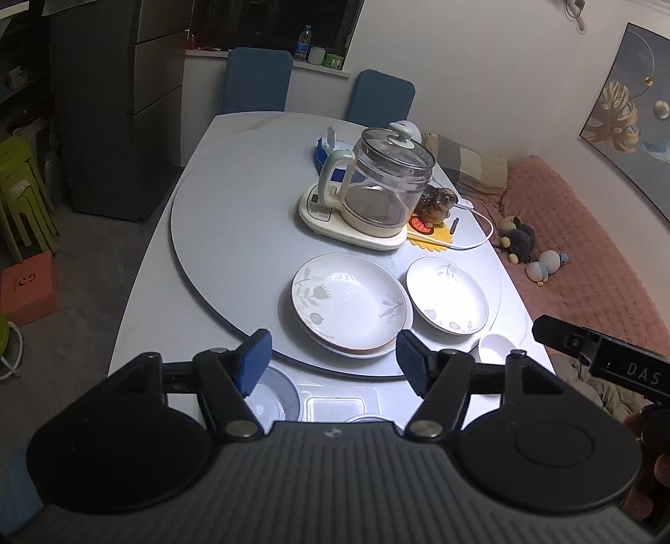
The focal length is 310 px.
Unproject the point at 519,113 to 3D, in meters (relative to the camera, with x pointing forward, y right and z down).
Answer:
(1.779, 1.300, -1.050)

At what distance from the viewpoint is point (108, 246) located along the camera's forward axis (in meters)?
1.384

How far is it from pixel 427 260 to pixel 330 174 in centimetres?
26.2

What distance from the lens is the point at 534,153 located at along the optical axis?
198.9 cm

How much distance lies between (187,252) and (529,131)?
2361mm

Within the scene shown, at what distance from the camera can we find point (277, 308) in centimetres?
50.1

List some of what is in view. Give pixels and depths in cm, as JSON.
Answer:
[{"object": "round turntable", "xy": [217, 234], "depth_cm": 57.9}]

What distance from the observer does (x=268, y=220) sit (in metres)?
0.647

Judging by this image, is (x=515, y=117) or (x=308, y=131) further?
(x=515, y=117)

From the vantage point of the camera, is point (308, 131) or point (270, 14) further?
point (270, 14)

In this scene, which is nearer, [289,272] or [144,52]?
[289,272]

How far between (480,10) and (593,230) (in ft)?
4.845

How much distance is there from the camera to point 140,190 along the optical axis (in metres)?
1.420

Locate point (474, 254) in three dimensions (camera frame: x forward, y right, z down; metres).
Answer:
(0.767, 0.359, -0.018)

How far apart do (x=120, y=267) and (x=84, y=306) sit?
29.1cm

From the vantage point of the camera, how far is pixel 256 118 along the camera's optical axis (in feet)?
3.474

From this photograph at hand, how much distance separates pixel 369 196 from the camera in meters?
0.578

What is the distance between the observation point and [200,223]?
1.933 ft
